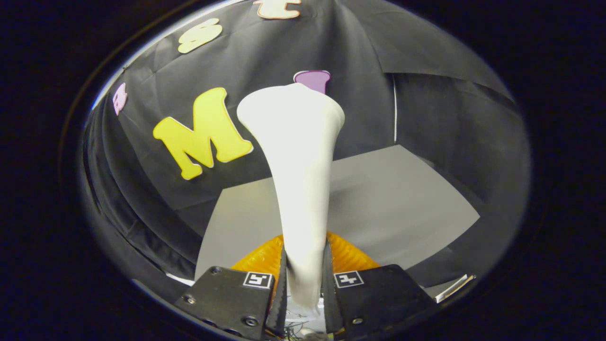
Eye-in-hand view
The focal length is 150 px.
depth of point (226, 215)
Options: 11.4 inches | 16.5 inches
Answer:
11.4 inches
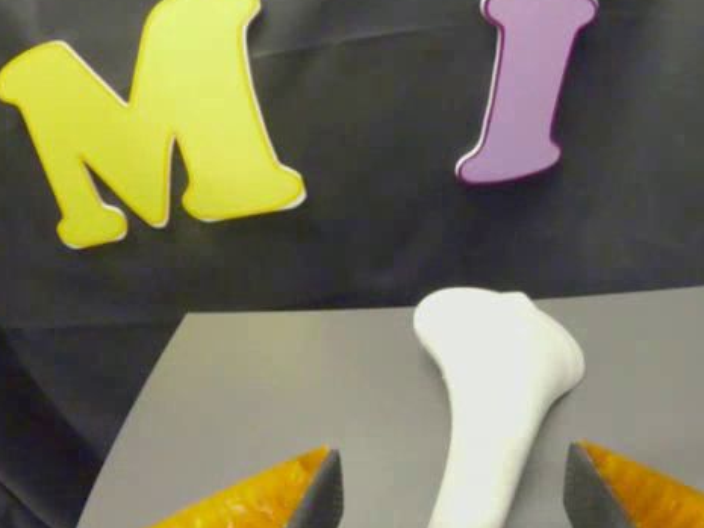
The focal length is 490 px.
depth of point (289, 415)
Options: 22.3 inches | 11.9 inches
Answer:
11.9 inches
